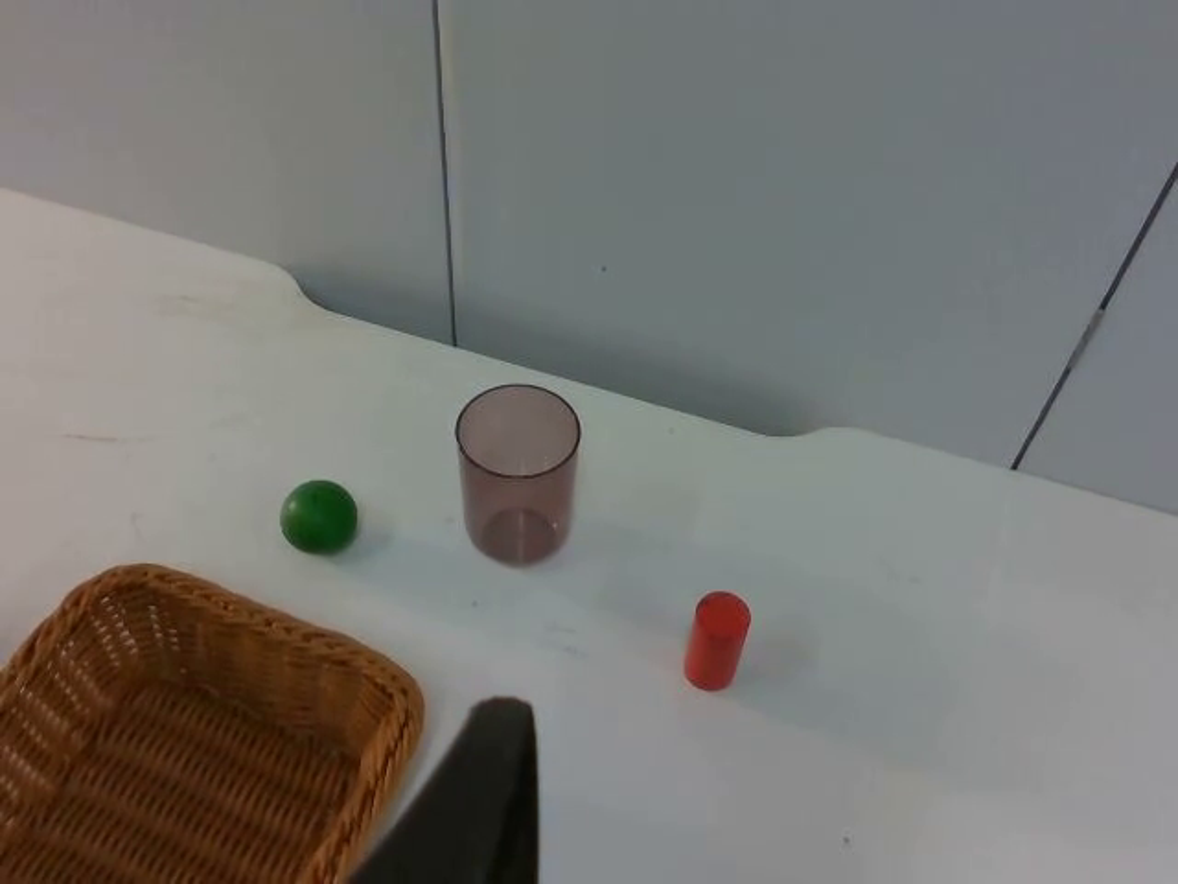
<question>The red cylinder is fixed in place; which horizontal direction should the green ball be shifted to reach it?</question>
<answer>right</answer>
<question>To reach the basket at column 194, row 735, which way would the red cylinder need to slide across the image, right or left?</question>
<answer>left</answer>
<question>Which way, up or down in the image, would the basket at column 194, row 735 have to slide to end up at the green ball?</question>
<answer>up</answer>
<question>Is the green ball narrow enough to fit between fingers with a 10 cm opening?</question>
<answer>yep</answer>
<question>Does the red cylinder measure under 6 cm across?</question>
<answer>yep</answer>
